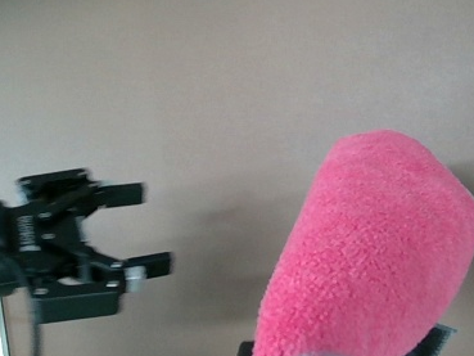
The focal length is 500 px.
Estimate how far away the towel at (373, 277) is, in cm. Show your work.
True size ≈ 6.1 cm
Edge pixels: (288, 240), (446, 309)
Size in pixels = √((446 - 288)² + (309 - 240)²) = 172 px
Distance = focal length × true size / size in pixels = 500 × 6.1 / 172 = 17.7 cm
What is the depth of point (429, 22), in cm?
50.2
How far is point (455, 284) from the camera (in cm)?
18.6
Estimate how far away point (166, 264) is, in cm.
46.7
